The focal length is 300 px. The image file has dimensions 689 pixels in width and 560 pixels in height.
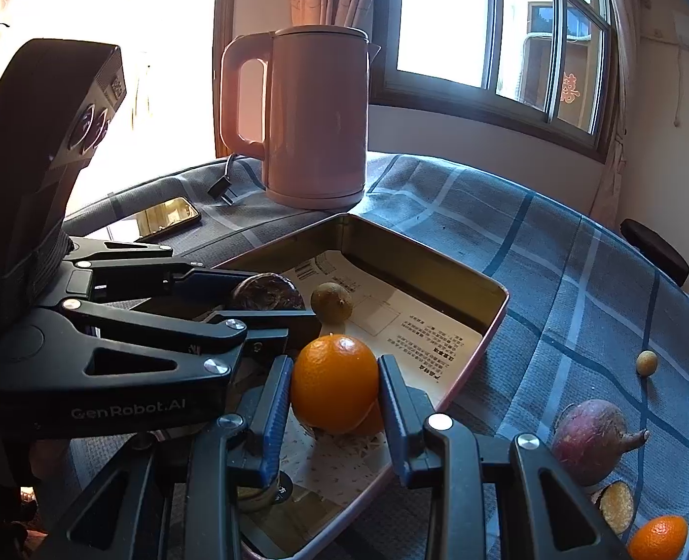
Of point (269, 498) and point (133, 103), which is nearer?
point (269, 498)

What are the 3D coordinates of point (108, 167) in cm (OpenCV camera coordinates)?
(-154.3, -75.8, 144.0)

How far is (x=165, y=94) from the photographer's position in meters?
1.301

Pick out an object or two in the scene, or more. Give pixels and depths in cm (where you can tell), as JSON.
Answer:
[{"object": "tray", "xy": [427, 300], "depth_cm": 23.2}, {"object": "purple root", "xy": [593, 441]}, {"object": "dark halved fruit", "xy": [617, 505]}, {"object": "small yellow ball", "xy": [647, 362]}]

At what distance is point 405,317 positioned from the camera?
0.714 feet

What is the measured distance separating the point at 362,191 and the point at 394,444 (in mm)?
360

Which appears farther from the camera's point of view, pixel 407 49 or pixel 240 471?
pixel 407 49

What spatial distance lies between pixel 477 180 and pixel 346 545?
406mm

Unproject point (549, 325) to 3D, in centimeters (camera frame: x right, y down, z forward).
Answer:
(18.1, 3.9, 22.0)

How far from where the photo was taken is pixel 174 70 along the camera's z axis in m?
1.237

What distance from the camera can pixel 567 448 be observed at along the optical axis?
10.8cm

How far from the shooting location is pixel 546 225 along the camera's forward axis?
0.304 meters

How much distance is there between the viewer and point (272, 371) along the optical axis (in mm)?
103

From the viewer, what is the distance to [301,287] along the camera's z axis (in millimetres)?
234

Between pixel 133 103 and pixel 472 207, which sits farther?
pixel 133 103

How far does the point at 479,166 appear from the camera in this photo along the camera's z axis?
1257 millimetres

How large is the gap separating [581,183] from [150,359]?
2.302 meters

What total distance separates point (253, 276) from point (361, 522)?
5.42 inches
